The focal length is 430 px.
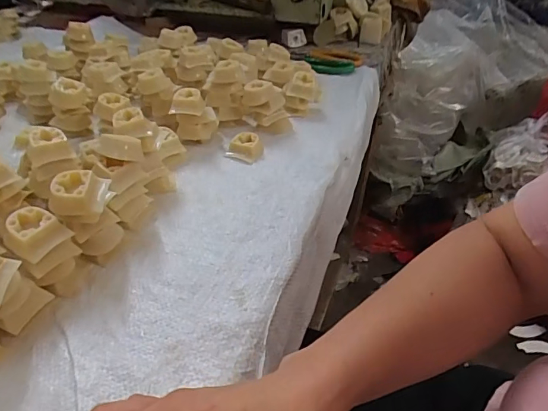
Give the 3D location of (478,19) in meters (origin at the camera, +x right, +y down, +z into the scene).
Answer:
(0.662, -0.602, 1.447)

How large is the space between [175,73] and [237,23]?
396 millimetres

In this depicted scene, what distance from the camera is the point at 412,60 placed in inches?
51.54

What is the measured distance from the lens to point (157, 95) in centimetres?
53.4

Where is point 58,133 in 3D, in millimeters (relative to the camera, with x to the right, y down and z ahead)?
(-205, -68, 398)

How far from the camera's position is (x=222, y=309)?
33.4cm

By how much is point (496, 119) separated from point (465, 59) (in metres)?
0.312

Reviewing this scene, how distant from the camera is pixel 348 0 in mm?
888

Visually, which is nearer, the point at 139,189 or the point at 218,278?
the point at 218,278

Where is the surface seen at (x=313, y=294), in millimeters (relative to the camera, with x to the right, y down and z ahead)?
(40, 90, 440)

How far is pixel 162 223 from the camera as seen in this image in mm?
413

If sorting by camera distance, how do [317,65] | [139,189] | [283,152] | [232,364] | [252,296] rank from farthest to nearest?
[317,65], [283,152], [139,189], [252,296], [232,364]

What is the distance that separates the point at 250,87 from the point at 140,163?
7.90 inches

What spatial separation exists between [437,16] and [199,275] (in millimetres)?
1321

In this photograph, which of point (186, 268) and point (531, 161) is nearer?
point (186, 268)

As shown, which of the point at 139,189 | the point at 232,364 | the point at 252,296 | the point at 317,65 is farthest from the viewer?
the point at 317,65

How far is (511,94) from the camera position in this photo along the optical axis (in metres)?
1.399

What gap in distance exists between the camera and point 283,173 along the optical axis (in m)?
0.491

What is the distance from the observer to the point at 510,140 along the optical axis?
131.1cm

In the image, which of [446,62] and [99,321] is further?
[446,62]

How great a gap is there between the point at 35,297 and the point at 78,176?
0.099 metres

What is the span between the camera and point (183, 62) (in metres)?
0.584

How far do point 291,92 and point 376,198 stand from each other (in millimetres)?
742
